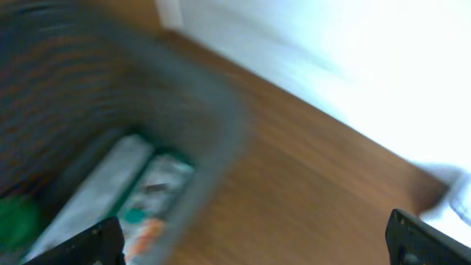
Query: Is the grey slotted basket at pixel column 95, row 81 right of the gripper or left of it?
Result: left
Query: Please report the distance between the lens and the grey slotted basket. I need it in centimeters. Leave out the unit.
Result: 39.7
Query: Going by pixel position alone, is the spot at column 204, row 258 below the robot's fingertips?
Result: yes
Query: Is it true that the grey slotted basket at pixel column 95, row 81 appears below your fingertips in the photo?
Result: no
